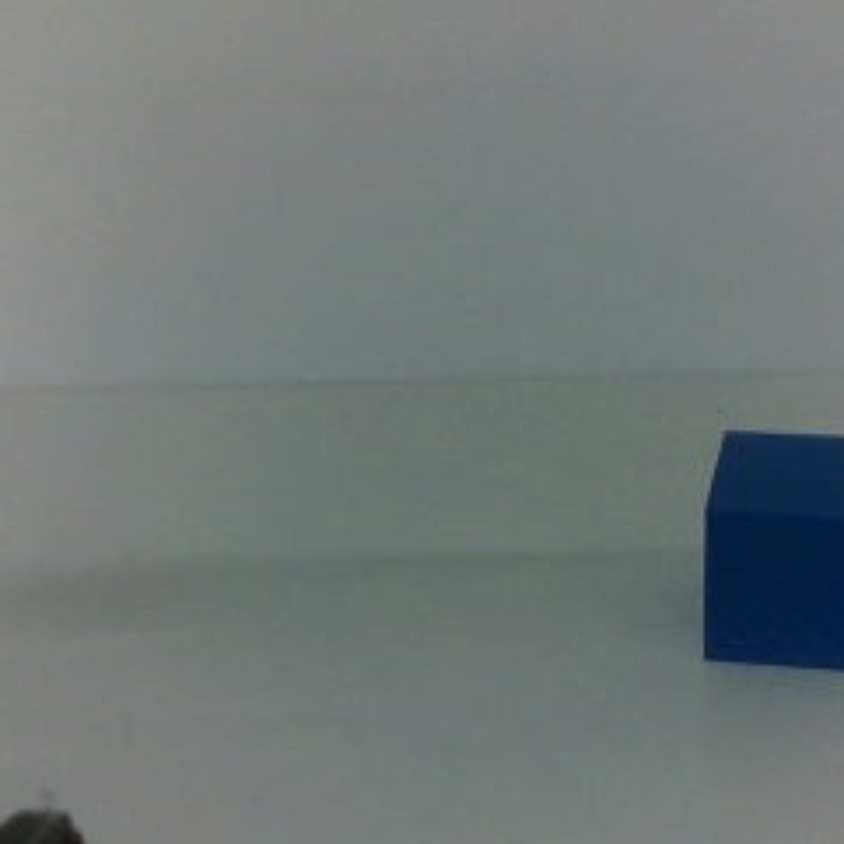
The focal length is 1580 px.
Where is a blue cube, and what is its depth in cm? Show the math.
Pixel: (800, 488)
Edges: (789, 662), (804, 435)
Span in the image = sqrt((804 - 789)**2 + (662 - 435)**2) = 227 px
Actual span ~ 6.7 cm
Depth = focal length * actual span / span in the image = 1580 * 6.7 / 227 = 46.6 cm
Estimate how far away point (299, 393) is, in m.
0.644
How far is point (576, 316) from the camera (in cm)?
64.1
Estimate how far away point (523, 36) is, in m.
0.590
